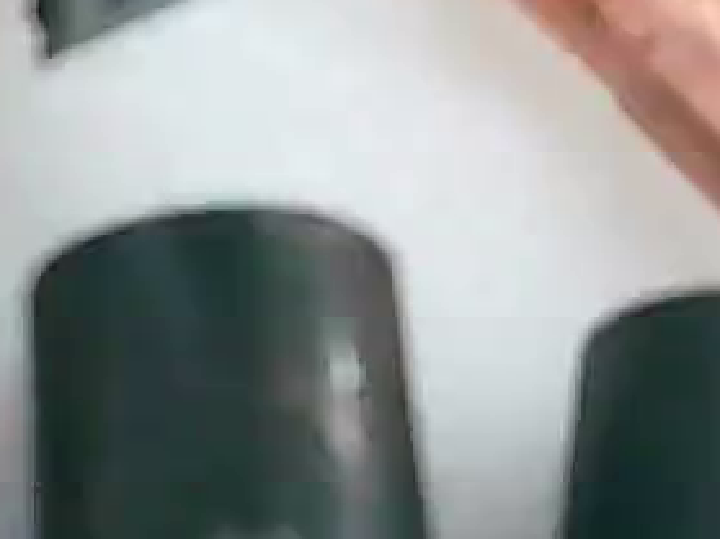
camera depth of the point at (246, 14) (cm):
14.6
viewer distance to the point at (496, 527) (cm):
15.4
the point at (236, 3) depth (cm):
14.6
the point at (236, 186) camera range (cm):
15.0
